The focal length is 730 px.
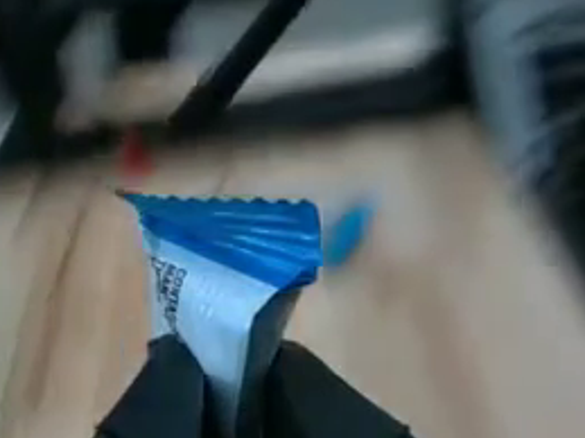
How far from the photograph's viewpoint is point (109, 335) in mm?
436

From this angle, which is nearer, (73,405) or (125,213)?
(73,405)

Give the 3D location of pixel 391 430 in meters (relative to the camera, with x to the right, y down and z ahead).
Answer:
(0.010, 0.022, 0.078)

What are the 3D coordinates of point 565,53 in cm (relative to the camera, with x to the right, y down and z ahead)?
(21.5, -13.3, 63.9)

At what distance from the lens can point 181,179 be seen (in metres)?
0.587

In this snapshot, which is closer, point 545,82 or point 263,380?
point 263,380

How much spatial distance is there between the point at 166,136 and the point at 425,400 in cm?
33.1

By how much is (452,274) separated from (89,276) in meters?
0.236

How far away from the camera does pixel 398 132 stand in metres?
0.611

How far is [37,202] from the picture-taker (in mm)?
580

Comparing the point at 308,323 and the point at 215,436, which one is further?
the point at 308,323

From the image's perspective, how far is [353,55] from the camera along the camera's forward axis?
695mm

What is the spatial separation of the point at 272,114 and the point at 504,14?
18.9cm

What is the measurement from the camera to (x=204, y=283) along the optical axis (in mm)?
96

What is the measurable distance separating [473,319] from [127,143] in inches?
12.83

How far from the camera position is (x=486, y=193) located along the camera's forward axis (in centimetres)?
52.7

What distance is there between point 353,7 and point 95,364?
343 mm

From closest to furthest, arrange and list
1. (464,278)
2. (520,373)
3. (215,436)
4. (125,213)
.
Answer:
(215,436) < (520,373) < (464,278) < (125,213)

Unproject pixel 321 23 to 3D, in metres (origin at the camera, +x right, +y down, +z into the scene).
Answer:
(0.020, -0.151, 0.585)

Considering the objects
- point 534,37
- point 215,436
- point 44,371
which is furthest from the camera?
point 534,37

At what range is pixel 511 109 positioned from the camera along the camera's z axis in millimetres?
543

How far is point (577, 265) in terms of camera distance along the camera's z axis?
452mm

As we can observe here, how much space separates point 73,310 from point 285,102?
0.904 ft
